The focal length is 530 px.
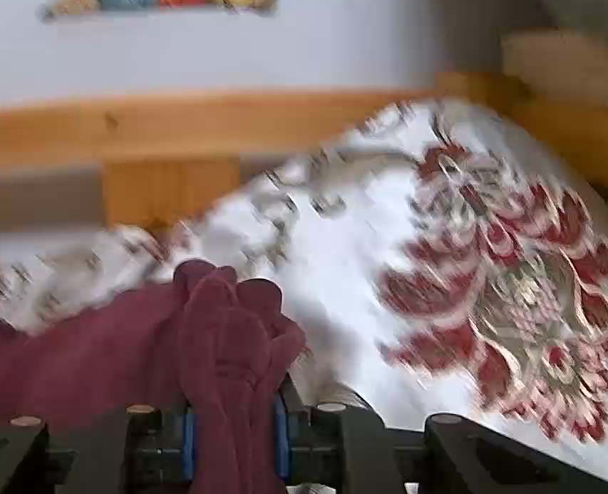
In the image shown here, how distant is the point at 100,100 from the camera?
43.3 cm

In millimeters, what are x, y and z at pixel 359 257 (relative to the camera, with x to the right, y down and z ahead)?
(32, 6, 308)

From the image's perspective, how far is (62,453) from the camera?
76 millimetres

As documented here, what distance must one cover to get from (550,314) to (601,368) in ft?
0.14

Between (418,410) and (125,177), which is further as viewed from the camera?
(125,177)

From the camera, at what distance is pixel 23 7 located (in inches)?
17.54

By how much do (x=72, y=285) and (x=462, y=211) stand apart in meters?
0.29

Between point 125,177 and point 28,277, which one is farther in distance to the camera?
point 125,177

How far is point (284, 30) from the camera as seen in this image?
0.51 m

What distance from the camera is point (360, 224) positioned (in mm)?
329

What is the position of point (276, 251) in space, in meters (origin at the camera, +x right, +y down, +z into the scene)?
(-0.018, 0.003, 0.342)

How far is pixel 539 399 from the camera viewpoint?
0.24 metres

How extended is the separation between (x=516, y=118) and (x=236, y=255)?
304 mm

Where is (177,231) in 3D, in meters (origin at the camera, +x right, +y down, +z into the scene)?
(-0.098, -0.012, 0.404)

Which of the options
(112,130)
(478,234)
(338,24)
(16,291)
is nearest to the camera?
(478,234)

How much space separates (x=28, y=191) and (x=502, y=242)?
407 millimetres

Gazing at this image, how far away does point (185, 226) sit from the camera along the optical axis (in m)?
0.41

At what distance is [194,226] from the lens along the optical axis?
0.40 m

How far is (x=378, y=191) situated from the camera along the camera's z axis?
342 millimetres

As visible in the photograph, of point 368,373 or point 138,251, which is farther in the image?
point 138,251

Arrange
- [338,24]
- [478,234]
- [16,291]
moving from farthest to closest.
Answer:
1. [338,24]
2. [16,291]
3. [478,234]

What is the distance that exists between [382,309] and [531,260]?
0.314ft

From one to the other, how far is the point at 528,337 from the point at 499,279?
3.7 cm
